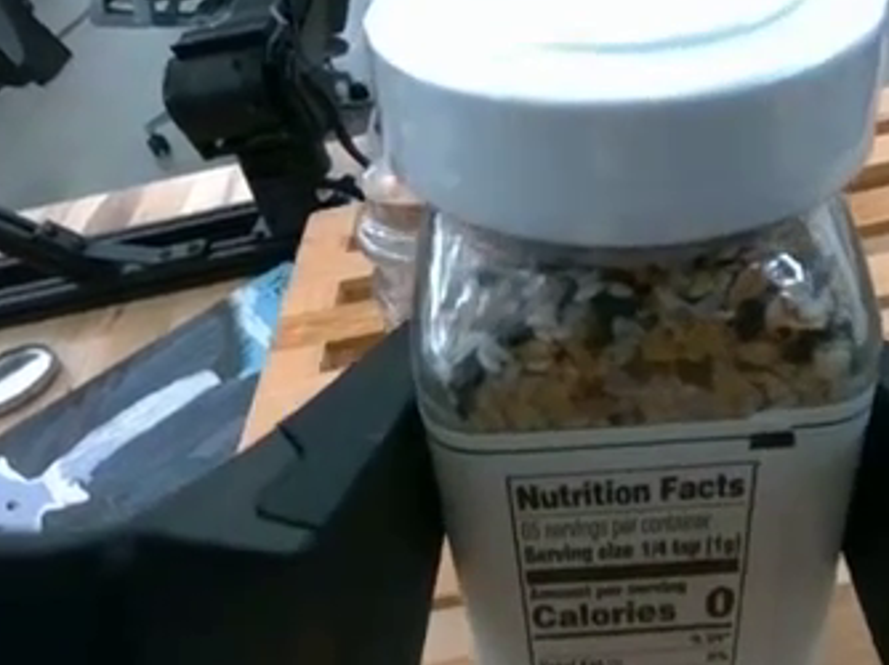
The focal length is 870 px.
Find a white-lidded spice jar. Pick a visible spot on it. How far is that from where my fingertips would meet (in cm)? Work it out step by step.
Where the fingertips would meet: at (635, 369), depth ≈ 10.9 cm
White-lidded spice jar: at (626, 59), depth ≈ 6.6 cm
Ahead = object depth − fingertip depth = 6.6 − 10.9 = -4.3 cm
Right of the fingertips ≈ -0.5 cm
Down from the fingertips ≈ -3.1 cm
Straight-line distance = √(ahead² + right² + down²) = √((-4.3)² + (-0.5)² + (-3.1)²) = 5.3 cm
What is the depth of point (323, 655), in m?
0.059
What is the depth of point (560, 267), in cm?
7.3
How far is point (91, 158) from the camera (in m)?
2.602
